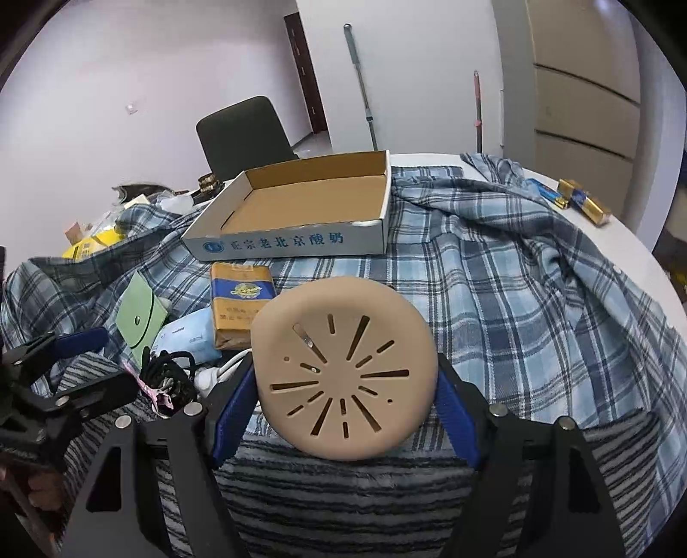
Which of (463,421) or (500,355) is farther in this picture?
(500,355)

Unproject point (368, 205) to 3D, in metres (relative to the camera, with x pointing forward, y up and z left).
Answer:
(0.308, 0.097, -0.032)

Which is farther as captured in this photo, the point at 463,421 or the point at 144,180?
the point at 144,180

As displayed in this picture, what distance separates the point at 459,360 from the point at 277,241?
19.4 centimetres

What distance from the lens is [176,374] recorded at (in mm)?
144

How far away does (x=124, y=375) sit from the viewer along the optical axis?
100 mm

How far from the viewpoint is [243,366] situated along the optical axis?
98 mm

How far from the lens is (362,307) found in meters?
0.10

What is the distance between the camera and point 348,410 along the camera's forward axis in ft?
0.32

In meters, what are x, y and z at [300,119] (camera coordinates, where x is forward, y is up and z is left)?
(3.350, 2.497, 0.622)

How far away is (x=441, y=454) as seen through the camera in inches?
4.13

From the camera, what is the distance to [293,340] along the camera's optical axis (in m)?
0.10

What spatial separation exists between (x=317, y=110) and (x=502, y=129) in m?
3.31

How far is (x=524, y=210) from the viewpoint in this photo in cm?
19.2

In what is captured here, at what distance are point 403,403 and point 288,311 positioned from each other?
0.186 feet

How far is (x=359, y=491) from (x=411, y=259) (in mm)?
194
